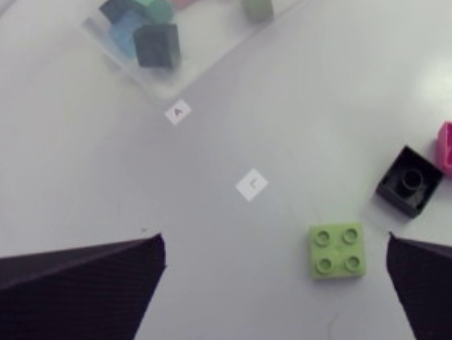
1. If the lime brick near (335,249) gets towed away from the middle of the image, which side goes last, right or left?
left
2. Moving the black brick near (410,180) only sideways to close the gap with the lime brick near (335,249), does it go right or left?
left
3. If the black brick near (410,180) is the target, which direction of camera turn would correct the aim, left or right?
right
